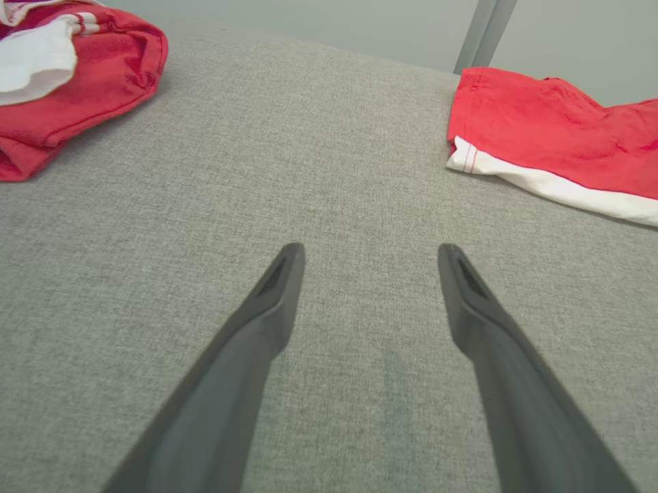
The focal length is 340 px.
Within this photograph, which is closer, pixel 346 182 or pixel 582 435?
pixel 582 435

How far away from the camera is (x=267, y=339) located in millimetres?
78

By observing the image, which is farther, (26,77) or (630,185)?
(630,185)

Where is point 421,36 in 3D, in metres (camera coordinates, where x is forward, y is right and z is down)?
(0.604, 0.175, -0.402)

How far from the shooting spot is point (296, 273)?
0.311 ft

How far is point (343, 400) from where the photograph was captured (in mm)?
128

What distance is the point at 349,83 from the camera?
0.284 m

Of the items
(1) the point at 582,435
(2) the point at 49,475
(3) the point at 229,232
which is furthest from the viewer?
(3) the point at 229,232

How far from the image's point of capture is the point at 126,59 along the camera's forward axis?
0.692 feet

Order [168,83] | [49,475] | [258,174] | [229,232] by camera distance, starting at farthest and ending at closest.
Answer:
[168,83] → [258,174] → [229,232] → [49,475]

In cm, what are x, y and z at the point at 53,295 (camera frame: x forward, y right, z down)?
(14.0, -11.0, 2.0)

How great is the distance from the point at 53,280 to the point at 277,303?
11.9 centimetres

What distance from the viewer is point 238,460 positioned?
6.6cm

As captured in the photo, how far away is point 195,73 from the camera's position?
0.855ft

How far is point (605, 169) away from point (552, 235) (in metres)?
0.090

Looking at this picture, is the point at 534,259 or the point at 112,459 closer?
the point at 112,459

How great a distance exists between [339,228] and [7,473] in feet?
0.494

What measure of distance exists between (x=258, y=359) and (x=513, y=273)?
14.7cm

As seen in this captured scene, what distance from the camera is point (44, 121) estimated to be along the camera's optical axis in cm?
17.2

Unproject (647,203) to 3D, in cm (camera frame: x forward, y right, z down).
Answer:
(20.1, 21.7, -2.9)

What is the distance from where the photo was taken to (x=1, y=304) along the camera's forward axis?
0.445 feet

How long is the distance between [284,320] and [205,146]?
0.155 meters

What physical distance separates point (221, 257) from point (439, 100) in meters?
0.243
